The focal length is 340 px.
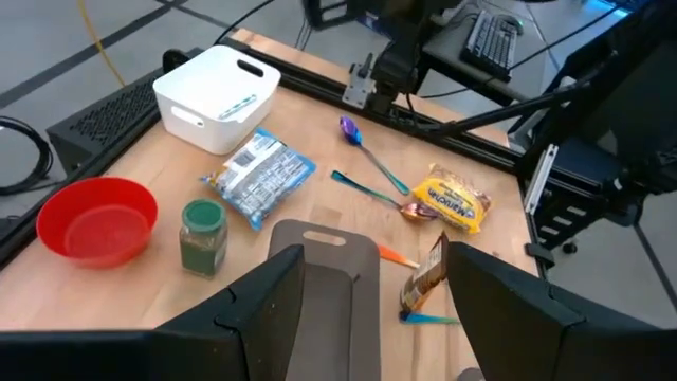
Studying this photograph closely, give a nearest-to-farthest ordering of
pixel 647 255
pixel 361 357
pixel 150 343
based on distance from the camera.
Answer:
pixel 150 343, pixel 361 357, pixel 647 255

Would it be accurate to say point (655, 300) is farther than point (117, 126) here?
Yes

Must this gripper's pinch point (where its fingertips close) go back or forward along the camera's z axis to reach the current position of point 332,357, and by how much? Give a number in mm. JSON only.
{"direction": "forward", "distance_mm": 309}

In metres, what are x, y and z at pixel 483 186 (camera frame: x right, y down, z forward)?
(0.307, -0.016, 0.736)

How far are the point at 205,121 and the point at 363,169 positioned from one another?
290 mm

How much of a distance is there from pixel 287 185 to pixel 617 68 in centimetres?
60.1

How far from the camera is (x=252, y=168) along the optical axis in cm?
50.3

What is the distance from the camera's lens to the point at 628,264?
2099 mm

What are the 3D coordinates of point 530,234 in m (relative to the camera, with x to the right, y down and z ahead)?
(0.376, 0.080, 0.678)

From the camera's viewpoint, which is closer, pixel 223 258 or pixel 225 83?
pixel 223 258

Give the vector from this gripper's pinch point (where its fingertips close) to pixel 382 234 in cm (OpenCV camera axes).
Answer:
(5.8, 4.7, 45.8)

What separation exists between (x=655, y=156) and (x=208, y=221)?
0.89m

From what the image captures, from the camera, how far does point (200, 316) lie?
0.203ft

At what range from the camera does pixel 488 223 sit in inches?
25.98

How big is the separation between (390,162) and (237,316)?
0.65m

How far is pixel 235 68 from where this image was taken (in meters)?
0.63

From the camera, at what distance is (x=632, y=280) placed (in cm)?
200.1

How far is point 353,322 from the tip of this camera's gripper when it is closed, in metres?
0.38

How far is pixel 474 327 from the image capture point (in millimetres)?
89

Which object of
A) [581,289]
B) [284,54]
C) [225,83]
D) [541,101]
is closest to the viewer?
[225,83]

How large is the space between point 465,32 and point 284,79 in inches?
27.80

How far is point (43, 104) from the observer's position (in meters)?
1.64

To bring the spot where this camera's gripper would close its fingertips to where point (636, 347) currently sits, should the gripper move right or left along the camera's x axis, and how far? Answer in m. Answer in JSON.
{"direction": "right", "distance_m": 0.029}

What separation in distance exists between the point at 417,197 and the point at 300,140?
0.807ft

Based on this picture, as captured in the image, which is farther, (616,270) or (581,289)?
(616,270)

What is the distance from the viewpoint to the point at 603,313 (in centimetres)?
6.2

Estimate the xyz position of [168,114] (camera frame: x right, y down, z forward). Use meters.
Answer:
(-0.273, -0.126, 0.540)
